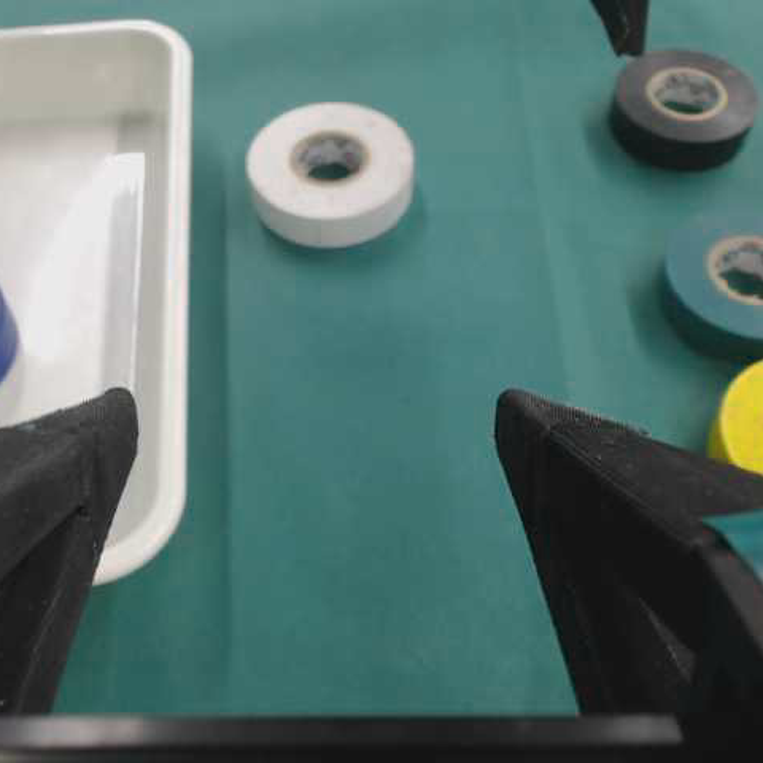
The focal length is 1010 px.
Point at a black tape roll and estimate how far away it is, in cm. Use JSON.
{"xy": [687, 107], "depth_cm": 48.5}
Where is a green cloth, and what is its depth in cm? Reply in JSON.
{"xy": [344, 571], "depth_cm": 36.8}
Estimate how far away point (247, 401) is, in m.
0.41
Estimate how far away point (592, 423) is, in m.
0.14
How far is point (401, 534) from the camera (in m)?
0.38
